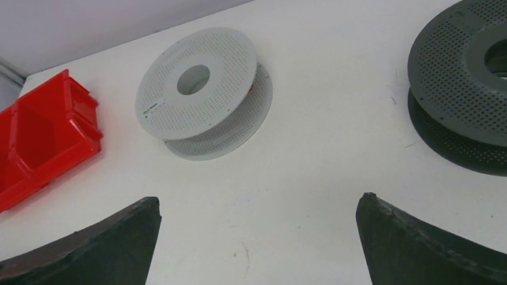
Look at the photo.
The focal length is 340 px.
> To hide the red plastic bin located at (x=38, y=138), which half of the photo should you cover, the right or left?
Left
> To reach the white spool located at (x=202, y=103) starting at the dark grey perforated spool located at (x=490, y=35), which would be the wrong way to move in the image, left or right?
Right
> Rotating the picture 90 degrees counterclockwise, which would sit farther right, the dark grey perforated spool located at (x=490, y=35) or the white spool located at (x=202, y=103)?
The white spool
